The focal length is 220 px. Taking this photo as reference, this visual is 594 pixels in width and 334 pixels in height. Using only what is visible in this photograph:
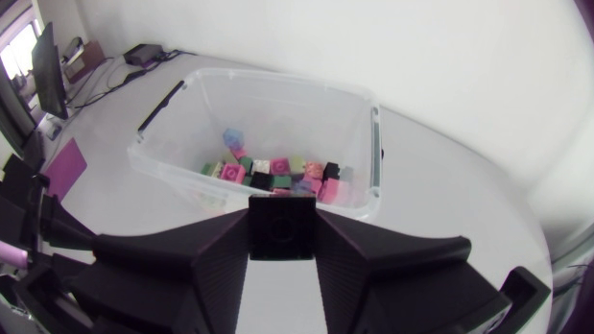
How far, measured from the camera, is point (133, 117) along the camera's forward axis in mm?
499

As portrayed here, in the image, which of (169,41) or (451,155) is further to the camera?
(169,41)

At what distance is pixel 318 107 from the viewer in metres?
0.307

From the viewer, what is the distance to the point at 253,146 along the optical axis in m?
0.397

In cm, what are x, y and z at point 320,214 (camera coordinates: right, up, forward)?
(1.0, -2.0, 8.8)

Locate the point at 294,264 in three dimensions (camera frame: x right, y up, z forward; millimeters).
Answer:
(-3, -148, 309)

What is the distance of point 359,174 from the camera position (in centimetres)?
26.2

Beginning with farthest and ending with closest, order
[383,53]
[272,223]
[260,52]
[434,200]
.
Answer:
[260,52]
[383,53]
[434,200]
[272,223]

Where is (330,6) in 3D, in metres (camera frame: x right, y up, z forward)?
(0.082, 0.361, 0.392)

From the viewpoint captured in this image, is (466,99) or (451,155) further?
(451,155)

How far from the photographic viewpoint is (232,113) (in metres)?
0.346

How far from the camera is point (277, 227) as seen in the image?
98 mm

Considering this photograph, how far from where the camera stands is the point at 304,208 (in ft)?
0.320

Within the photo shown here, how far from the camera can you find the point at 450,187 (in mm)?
386

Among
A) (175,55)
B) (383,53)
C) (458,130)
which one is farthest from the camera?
(175,55)

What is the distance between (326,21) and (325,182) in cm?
37.4

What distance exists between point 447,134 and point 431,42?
9.94 inches

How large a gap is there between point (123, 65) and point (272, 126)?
39.17 inches

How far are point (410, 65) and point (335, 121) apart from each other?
27.7cm

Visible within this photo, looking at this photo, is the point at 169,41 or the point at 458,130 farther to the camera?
the point at 169,41

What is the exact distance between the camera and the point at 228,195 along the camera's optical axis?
18.6 cm

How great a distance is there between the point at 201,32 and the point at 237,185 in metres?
0.720

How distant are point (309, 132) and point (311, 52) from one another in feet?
0.982
